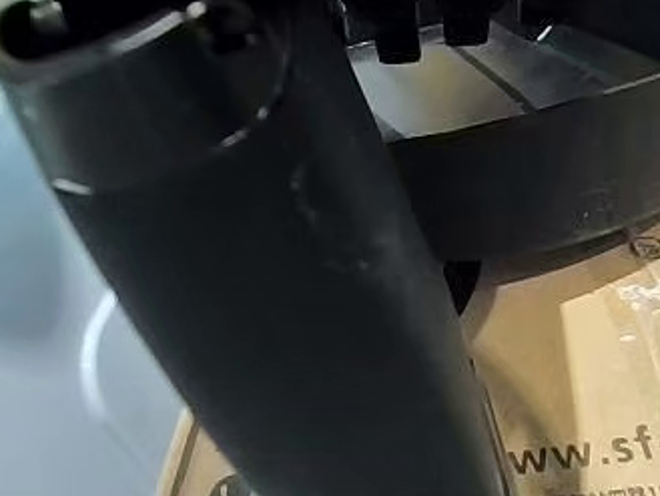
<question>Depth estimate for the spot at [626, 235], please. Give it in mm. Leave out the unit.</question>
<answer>151</answer>
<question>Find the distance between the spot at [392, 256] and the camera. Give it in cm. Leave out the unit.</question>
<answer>6.7</answer>
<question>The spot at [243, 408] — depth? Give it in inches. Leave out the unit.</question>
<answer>2.9</answer>
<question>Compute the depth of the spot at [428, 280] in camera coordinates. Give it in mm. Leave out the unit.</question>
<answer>74</answer>
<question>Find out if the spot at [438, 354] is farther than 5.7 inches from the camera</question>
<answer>Nope</answer>
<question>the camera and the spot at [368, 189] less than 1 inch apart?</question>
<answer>Nope</answer>
